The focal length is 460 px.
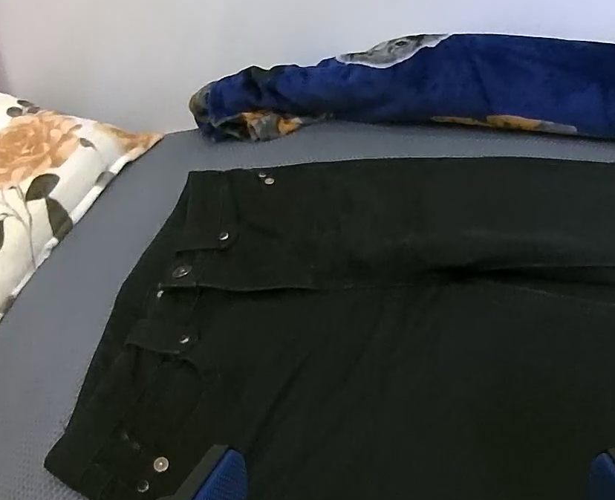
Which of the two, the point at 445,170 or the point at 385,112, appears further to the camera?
the point at 385,112

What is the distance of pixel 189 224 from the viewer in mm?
429

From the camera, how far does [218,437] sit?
0.259 meters

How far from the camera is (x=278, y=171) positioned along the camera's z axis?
1.616 feet

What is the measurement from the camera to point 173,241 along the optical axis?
414 mm

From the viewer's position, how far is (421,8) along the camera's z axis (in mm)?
539

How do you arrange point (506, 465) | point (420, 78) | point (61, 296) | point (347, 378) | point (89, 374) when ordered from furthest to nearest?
point (420, 78) > point (61, 296) > point (89, 374) > point (347, 378) > point (506, 465)

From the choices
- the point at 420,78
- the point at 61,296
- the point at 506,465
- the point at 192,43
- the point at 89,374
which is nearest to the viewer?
the point at 506,465

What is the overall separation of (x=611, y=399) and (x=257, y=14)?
638 mm

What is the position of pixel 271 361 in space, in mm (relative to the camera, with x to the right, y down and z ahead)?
(-25, 72, 294)

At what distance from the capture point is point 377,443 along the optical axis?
237mm

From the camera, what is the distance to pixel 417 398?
25.4 centimetres

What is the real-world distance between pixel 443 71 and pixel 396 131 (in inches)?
3.80

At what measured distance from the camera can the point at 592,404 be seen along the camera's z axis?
22.2 centimetres

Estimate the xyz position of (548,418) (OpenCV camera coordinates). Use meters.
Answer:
(0.136, 0.096, 0.223)

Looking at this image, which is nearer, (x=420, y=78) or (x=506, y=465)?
(x=506, y=465)

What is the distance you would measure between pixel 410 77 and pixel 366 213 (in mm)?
204

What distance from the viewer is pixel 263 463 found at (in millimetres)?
240

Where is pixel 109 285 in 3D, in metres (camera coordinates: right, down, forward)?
(-0.196, 0.027, 0.419)

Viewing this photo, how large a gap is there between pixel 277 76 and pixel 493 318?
422 millimetres

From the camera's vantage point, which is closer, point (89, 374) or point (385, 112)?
point (89, 374)

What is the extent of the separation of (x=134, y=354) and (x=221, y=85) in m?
0.397

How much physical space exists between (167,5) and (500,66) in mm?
502
